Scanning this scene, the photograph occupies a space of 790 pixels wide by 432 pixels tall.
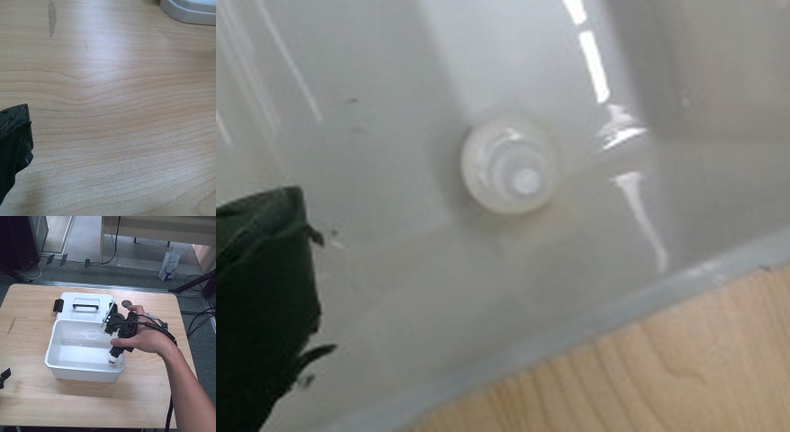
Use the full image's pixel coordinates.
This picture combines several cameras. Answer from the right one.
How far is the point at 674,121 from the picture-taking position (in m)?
0.237

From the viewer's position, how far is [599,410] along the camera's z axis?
26.1cm

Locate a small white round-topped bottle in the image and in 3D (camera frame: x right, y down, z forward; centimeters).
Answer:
(512,167), at (0.4, -1.8, 23.4)

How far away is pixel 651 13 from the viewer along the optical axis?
231 mm

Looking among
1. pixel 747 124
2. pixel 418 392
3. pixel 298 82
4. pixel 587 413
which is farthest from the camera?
pixel 587 413

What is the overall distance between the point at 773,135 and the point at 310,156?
157 millimetres

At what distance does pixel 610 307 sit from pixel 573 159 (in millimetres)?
123

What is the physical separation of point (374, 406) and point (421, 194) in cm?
12.7

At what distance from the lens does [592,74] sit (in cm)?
23.4

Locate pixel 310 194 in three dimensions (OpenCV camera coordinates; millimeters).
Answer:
(-68, -8, 235)

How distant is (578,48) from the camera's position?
0.232m

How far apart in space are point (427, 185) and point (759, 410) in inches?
6.62

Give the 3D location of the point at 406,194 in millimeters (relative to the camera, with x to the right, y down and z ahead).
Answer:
(-34, -8, 238)

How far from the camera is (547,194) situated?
231mm

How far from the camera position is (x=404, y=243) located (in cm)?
23.9

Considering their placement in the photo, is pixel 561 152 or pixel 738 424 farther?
pixel 738 424

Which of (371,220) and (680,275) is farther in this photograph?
(371,220)

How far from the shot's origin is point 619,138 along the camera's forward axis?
238mm
